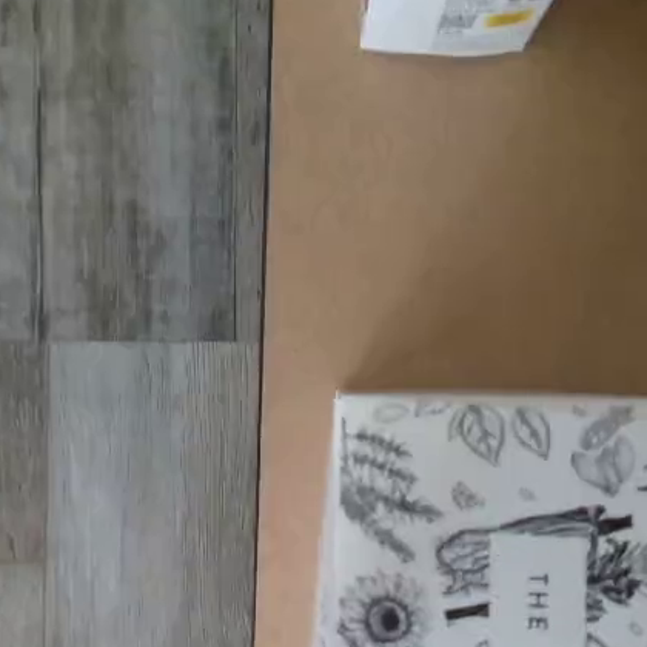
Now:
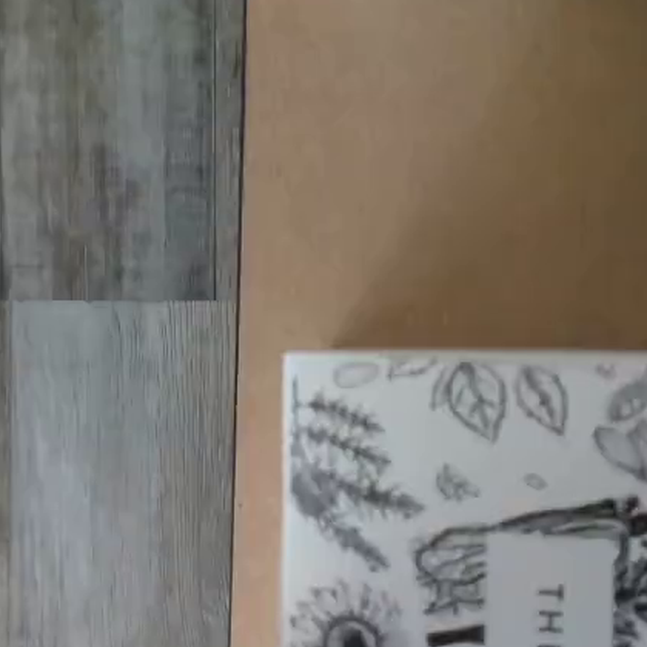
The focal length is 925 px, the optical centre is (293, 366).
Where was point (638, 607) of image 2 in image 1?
[604, 589]
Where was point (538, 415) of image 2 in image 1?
[529, 444]
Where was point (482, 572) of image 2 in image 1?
[487, 563]
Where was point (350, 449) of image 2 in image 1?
[386, 469]
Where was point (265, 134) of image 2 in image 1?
[286, 197]
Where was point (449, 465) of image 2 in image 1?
[461, 482]
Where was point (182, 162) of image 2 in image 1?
[206, 216]
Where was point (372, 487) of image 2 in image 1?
[402, 499]
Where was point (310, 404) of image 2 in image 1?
[356, 435]
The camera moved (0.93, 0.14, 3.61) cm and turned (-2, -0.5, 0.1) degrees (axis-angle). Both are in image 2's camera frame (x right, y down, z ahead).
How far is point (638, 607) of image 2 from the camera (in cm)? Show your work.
In image 1: (604, 589)
Lens distortion: small
With the camera's turn undone = (604, 589) rotated by (2, 0.5, -0.1) degrees = (611, 555)
Shift in y = 555 − 607 = -52 px
Pixels from centre = 555 − 366 = 189 px
Depth = (focal length × move down − pixels from centre × move ahead) / shift = (925 × 0.14 − 189 × 3.61) / (-52) = (129.5 − 682.29) / (-52) = -552.79 / (-52) = 10.6 cm
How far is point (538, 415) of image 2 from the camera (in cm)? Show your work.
In image 1: (529, 444)
Lens distortion: small
With the camera's turn undone = (529, 444) rotated by (2, 0.5, -0.1) degrees = (537, 411)
Shift in y = 411 − 415 = -4 px, too small to triangulate
Depth by eye ≈ 11.0 cm
